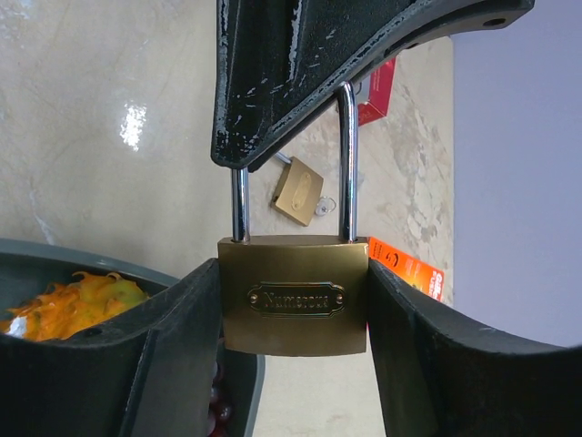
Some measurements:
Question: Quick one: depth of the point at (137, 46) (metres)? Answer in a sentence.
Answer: The range from the camera to the point at (137, 46) is 0.328 m.

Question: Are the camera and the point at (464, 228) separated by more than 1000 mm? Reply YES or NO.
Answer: NO

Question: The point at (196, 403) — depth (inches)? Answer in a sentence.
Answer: The distance between the lens and the point at (196, 403) is 4.0 in.

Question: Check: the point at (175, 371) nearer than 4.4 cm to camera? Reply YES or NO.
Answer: NO

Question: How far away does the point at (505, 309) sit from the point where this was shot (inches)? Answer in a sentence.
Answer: Measured from the camera, the point at (505, 309) is 21.5 in away.

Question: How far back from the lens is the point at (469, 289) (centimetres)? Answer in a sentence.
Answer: The point at (469, 289) has a depth from the camera of 59.3 cm.

